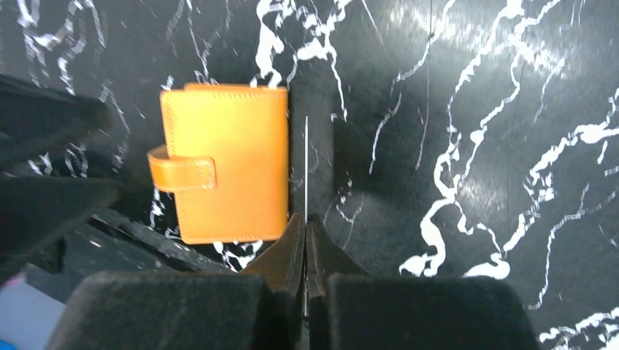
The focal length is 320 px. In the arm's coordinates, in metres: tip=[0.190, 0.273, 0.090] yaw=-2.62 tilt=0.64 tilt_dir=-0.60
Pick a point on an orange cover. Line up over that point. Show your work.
Orange cover: pixel (220, 165)
Where the gripper would land: (340, 174)
Error right in the image ≈ -0.071 m
Error up in the image ≈ 0.009 m
Image right, in the arm's axes = (cos(yaw), sin(yaw)) = (cos(-2.62), sin(-2.62)) = (-0.867, -0.498)
Image up, in the arm's axes = (-sin(yaw), cos(yaw)) = (0.498, -0.867)
Move = error right * image right + error up * image up = -0.071 * (-0.867, -0.498) + 0.009 * (0.498, -0.867) = (0.066, 0.028) m
Goal = tip + move = (0.190, 0.273) + (0.066, 0.028) = (0.256, 0.301) m
Length of the move = sqrt(0.066^2 + 0.028^2) = 0.072 m
Lined up before the move (within 0.02 m)? 0.072 >= 0.02, so no
